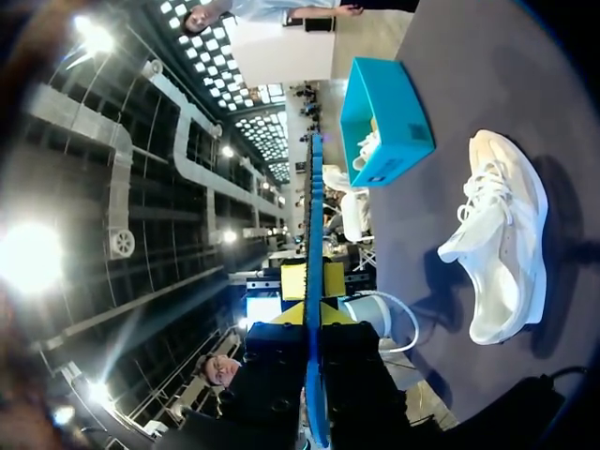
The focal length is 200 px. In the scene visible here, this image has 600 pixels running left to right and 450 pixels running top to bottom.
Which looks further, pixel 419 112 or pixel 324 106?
pixel 324 106

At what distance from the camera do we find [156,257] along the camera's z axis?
3667 millimetres

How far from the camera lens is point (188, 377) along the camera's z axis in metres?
3.60

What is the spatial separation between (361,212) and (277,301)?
1.18 meters

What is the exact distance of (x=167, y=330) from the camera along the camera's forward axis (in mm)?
3499

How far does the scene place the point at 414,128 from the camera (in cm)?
35.8

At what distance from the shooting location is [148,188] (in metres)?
3.45

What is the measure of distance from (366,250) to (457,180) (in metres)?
2.57

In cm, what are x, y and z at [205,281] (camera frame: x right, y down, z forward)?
(-334.7, 159.6, 536.4)

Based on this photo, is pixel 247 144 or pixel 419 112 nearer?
pixel 419 112

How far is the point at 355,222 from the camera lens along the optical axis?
1.68 metres

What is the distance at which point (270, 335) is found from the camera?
0.241ft

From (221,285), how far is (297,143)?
5.71 m

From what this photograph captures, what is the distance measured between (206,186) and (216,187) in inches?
18.74

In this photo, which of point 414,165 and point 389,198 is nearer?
point 414,165

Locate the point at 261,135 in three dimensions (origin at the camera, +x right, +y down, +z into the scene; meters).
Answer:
(-2.058, -3.761, 6.982)

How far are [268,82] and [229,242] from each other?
5731 mm

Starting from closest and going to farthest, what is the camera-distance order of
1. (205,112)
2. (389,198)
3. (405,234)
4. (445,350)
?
(445,350), (405,234), (389,198), (205,112)

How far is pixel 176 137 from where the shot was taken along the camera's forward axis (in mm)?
4174

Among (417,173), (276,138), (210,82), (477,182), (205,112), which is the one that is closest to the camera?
(477,182)

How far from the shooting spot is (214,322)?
5406 mm

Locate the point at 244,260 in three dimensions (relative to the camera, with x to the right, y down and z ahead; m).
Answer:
(-2.652, 1.141, 7.224)

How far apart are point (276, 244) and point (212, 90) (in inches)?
245.72
